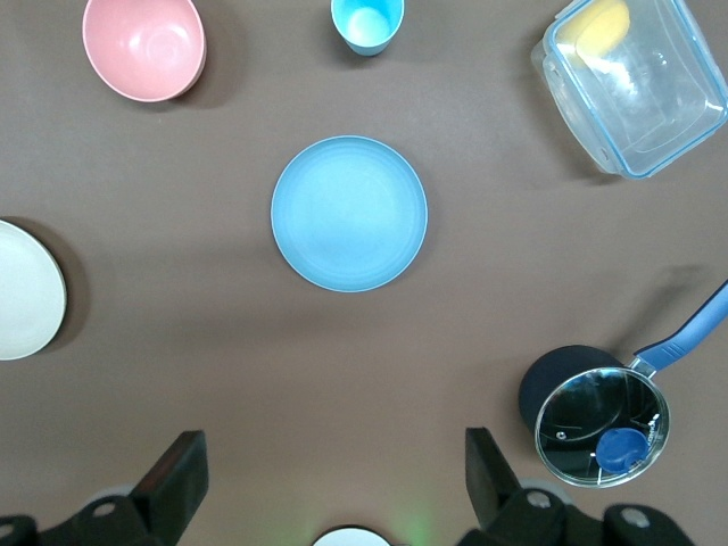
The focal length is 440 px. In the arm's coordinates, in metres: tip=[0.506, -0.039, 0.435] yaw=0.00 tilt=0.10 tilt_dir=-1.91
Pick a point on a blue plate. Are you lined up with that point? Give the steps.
Blue plate: at (349, 204)
Going straight down, the gripper lands at: (366, 249)
Offset right in the picture ≈ -0.022 m
Offset up in the picture ≈ 0.061 m
Picture right, in the arm's axes = (cos(yaw), sin(yaw)) = (cos(0.00), sin(0.00)) = (1.000, 0.000)
Picture up, in the arm's axes = (-sin(yaw), cos(yaw)) = (0.000, 1.000)
Move = offset right · picture right + offset up · picture up = -0.022 · (1.000, 0.000) + 0.061 · (0.000, 1.000) = (-0.022, 0.061) m
New position = tip + move = (0.506, -0.039) + (-0.022, 0.061) = (0.484, 0.022) m
Length of the move = √((-0.022)² + 0.061²) = 0.065 m
Lined up (within 0.02 m)? 0.065 ≥ 0.02, so no
